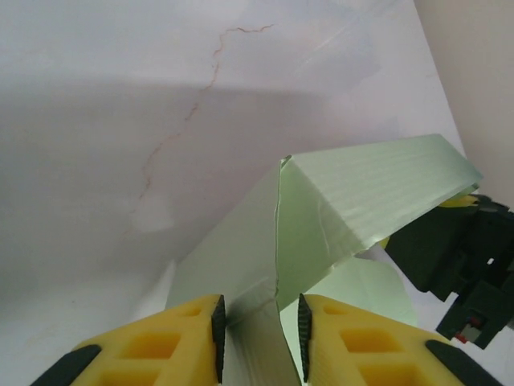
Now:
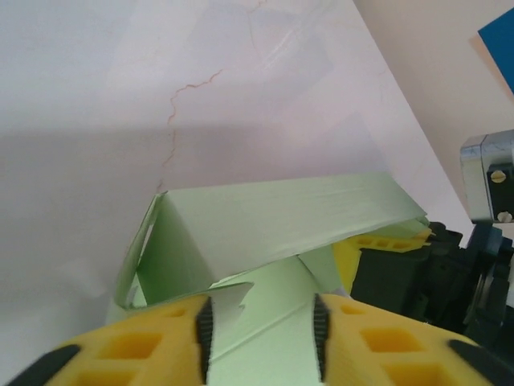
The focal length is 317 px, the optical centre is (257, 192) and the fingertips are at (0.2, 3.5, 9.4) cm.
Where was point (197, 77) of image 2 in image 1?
[248, 22]
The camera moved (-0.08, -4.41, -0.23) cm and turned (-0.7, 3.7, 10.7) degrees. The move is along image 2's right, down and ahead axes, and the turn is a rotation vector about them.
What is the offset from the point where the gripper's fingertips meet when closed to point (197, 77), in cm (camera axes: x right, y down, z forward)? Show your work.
Match in image 1: (248, 22)
Lens distortion: small
Without the rotation = (248, 22) rotated by (0.7, -3.7, -10.7) degrees = (195, 22)
Shift in y = 22 - 77 = -55 px
Pixels from centre = 22 - 192 = -170 px
Depth = (focal length * move down - pixels from centre * move ahead) / shift = (317 * (-4.41) - (-170) * (-0.23)) / (-55) = (-1397.97 - 39.1) / (-55) = -1437.07 / (-55) = 26.1 cm
Right of the camera = (x - centre x) * depth / focal length = (197 - 257) * 26.1 / 317 = -4.9 cm
Down from the camera = (y - centre y) * depth / focal length = (77 - 192) * 26.1 / 317 = -9.5 cm
Offset = (right, down, depth) - fingertips = (-4.9, -9.5, 26.1) - (0.2, 3.5, 9.4) = (-5.1, -13.0, 16.7) cm
Between the fingers? no
